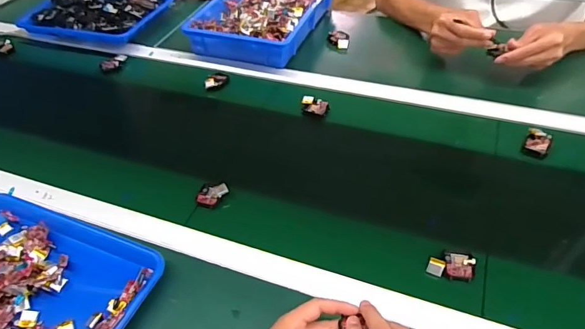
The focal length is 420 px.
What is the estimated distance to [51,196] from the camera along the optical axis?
632 millimetres

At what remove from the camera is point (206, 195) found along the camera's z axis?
0.62m

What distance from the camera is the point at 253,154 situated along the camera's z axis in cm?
79.1

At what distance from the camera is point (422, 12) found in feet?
3.02

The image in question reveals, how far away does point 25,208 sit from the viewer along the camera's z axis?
0.60 metres

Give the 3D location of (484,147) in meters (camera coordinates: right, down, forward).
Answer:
(0.316, -0.026, 0.726)

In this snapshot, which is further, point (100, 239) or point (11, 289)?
point (100, 239)

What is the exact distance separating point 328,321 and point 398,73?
63.8 cm

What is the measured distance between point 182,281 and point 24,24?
33.23 inches

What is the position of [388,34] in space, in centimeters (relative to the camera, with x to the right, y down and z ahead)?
(20.8, -28.3, 97.0)

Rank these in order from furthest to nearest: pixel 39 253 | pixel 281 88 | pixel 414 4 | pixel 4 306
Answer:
pixel 414 4 → pixel 281 88 → pixel 39 253 → pixel 4 306

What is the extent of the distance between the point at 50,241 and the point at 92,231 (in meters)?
0.06

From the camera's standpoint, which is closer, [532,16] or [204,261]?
[204,261]

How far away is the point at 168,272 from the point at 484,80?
2.432ft

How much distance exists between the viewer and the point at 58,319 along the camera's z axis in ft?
1.56

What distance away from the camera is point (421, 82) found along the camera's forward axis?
3.052 ft

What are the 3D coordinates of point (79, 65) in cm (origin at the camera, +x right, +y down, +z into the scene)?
(-55.0, -25.2, 106.7)

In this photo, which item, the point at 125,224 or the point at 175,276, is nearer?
the point at 175,276

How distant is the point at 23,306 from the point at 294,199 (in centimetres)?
48.5

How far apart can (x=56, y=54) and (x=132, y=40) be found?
0.735 feet

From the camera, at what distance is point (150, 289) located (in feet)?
1.63

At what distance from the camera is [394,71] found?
0.93 metres

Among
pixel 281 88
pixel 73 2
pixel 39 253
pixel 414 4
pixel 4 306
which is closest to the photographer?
pixel 4 306
